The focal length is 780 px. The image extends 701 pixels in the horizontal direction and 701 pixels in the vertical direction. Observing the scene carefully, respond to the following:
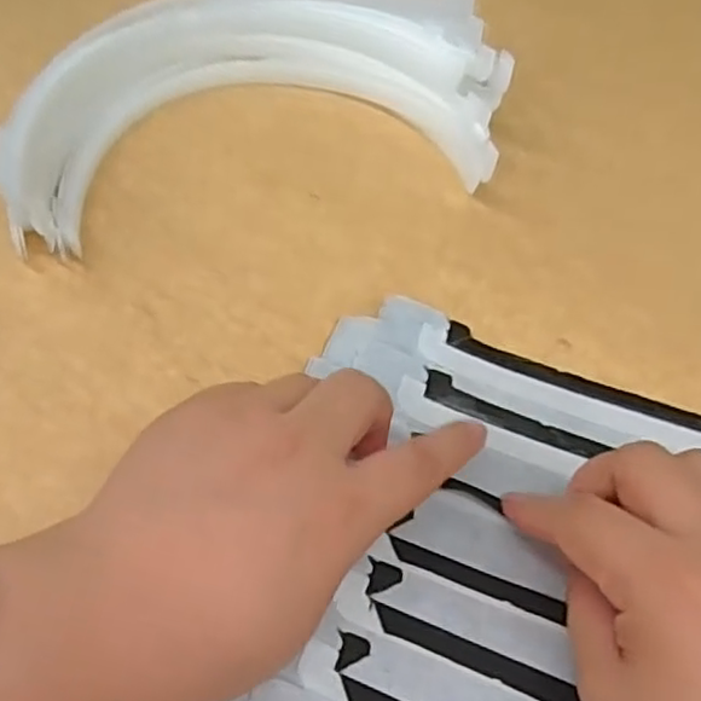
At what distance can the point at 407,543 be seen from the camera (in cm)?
27.6

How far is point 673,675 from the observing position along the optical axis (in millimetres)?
209

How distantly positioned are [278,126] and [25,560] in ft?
0.81

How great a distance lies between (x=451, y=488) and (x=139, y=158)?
0.678 ft

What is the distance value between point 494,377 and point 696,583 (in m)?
0.12

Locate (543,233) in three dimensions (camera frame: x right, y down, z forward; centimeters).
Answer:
(8.7, -5.3, 36.2)

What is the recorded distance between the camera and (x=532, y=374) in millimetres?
325

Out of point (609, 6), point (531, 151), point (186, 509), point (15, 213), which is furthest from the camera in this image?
point (609, 6)

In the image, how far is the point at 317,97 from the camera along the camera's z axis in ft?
1.25

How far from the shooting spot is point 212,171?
36.1 cm

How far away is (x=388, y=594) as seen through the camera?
26.5 centimetres

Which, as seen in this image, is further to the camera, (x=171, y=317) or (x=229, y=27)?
(x=229, y=27)

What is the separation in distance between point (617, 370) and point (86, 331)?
217 mm

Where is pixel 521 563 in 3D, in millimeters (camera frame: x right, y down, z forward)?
(60, 75, 276)

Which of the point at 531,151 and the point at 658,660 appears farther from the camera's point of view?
the point at 531,151

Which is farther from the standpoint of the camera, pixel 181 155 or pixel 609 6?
pixel 609 6

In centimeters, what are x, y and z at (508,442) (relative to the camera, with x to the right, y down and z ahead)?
(6.1, 3.6, 30.6)

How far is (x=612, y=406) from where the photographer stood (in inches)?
12.51

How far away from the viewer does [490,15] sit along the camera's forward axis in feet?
1.46

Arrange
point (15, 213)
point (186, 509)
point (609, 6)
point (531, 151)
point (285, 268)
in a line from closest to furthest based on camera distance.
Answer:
1. point (186, 509)
2. point (15, 213)
3. point (285, 268)
4. point (531, 151)
5. point (609, 6)

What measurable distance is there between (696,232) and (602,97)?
0.10 meters

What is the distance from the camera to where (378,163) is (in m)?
0.37

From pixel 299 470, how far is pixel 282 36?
24.1cm
